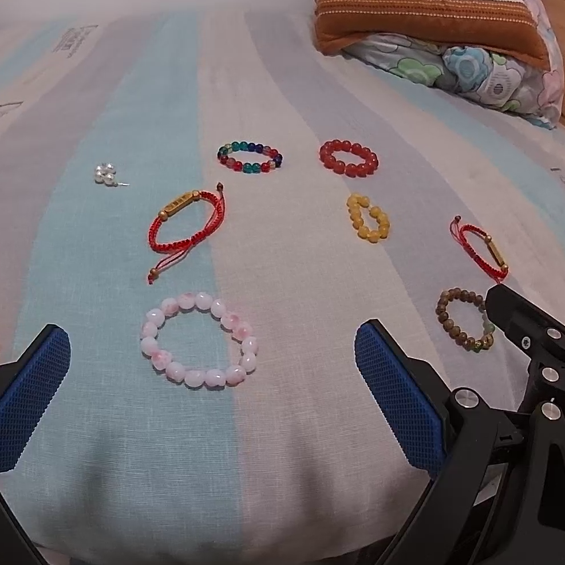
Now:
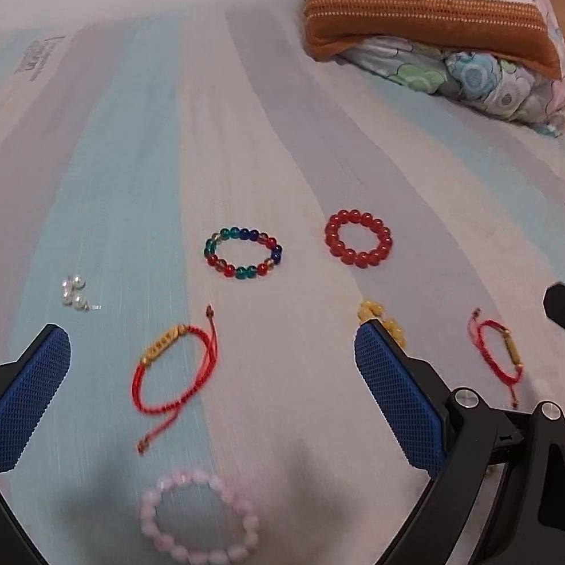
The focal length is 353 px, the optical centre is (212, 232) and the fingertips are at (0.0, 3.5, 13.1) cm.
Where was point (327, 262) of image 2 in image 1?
[321, 170]
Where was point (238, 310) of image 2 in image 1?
[244, 189]
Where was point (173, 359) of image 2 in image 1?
[186, 215]
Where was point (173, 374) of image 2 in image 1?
[186, 224]
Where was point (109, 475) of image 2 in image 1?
[117, 302]
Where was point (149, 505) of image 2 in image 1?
[152, 323]
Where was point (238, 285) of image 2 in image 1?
[245, 176]
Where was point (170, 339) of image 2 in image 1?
[186, 200]
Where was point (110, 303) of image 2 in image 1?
[135, 184]
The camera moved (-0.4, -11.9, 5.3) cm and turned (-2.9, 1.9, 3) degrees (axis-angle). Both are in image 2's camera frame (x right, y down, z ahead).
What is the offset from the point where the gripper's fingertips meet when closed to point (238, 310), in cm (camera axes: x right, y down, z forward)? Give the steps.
In image 1: (244, 189)
Lens distortion: small
With the camera's turn undone = (244, 189) rotated by (2.9, -1.9, -3) degrees = (230, 170)
Parallax in y = 170 - 310 = -140 px
Pixels from centre = 170 - 232 = -62 px
Depth = (focal length · move down - pixels from centre · move ahead) / parallax = (353 · (-11.9) - (-62) · 5.3) / (-140) = (-4200.7 - (-328.6)) / (-140) = -3872.1 / (-140) = 27.7 cm
Right of the camera = (x - centre x) · depth / focal length = (238 - 212) · 27.7 / 353 = 2.0 cm
Down from the camera = (y - centre y) · depth / focal length = (310 - 232) · 27.7 / 353 = 6.1 cm
From the fingertips = (right, down, depth) - fingertips = (2.0, 6.1, 27.7) - (0.0, 3.5, 13.1) = (2.0, 2.6, 14.6) cm
Between the fingers? no
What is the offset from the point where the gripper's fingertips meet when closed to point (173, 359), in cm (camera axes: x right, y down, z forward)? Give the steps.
In image 1: (186, 215)
Lens distortion: small
With the camera's turn undone = (186, 215) rotated by (2.9, -1.9, -3) degrees = (173, 199)
Parallax in y = 199 - 359 = -160 px
Pixels from centre = 199 - 232 = -33 px
Depth = (focal length · move down - pixels from centre · move ahead) / parallax = (353 · (-11.9) - (-33) · 5.3) / (-160) = (-4200.7 - (-174.9)) / (-160) = -4025.8 / (-160) = 25.2 cm
Right of the camera ≈ -2.9 cm
Down from the camera ≈ 9.6 cm
From the fingertips = (right, down, depth) - fingertips = (-2.9, 9.6, 25.2) - (0.0, 3.5, 13.1) = (-2.9, 6.1, 12.1) cm
Between the fingers? no
